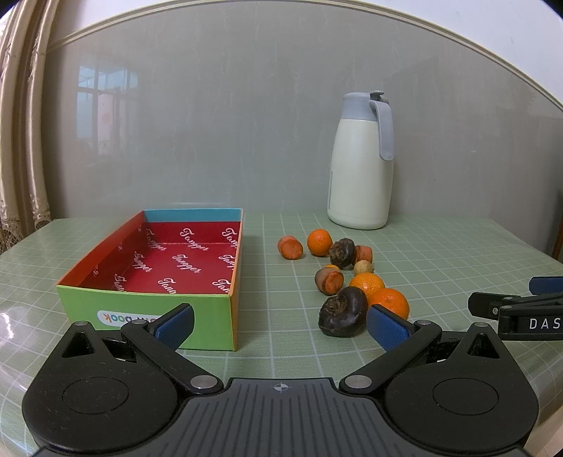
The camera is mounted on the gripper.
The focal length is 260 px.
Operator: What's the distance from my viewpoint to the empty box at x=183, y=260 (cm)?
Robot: Roughly 34.9 cm.
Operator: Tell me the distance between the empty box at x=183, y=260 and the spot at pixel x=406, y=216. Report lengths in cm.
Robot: Straight line: 51.5 cm.
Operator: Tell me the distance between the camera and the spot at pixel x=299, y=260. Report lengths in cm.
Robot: 37.0 cm or so.
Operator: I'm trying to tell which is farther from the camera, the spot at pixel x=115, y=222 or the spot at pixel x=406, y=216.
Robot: The spot at pixel x=406, y=216, by depth.
